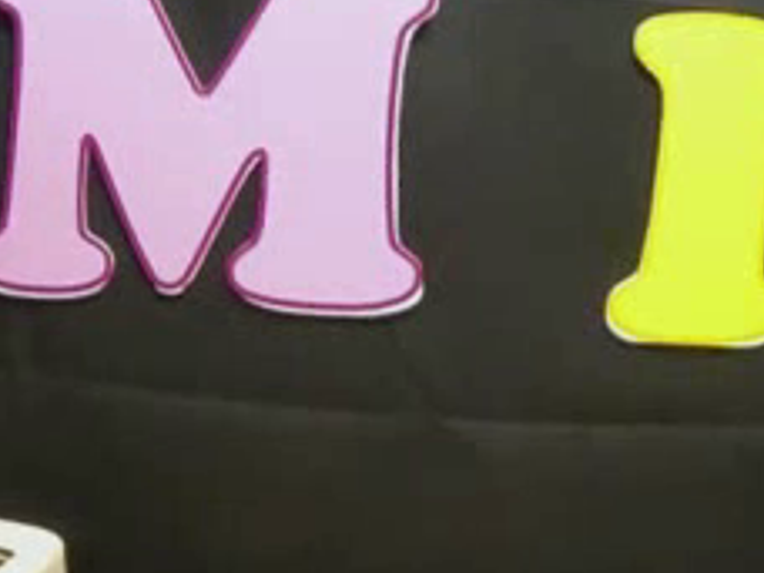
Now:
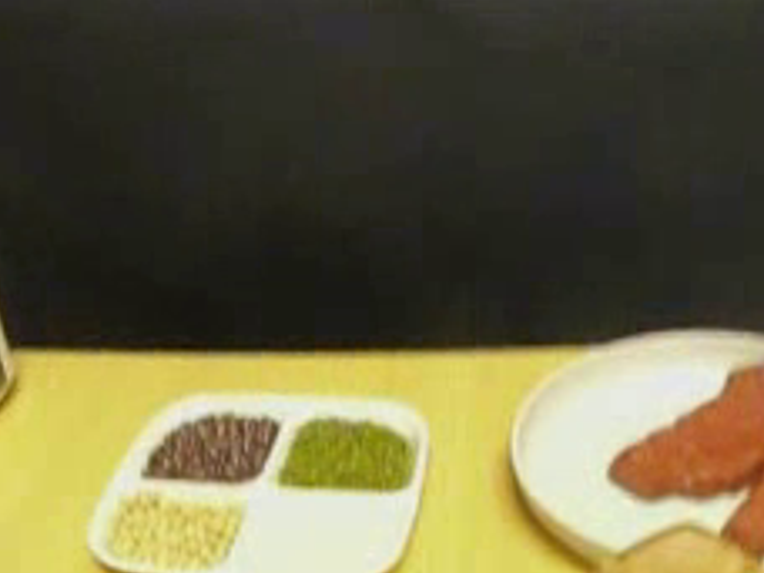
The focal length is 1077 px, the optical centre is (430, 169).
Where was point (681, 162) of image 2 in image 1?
[635, 564]
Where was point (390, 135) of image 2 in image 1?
[401, 534]
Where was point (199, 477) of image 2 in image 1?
out of view
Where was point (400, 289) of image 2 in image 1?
out of view
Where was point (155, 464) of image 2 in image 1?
out of view
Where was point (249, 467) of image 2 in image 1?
out of view
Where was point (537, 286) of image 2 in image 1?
out of view
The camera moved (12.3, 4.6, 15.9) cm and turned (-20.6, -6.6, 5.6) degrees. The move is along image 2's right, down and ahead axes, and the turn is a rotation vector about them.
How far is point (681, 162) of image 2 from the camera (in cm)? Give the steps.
In image 1: (635, 564)
Lens distortion: too large to triangulate
Depth by eye: about 76.0 cm
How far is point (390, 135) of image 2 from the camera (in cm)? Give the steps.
In image 1: (401, 534)
Lens distortion: too large to triangulate
Depth by eye: about 73.7 cm
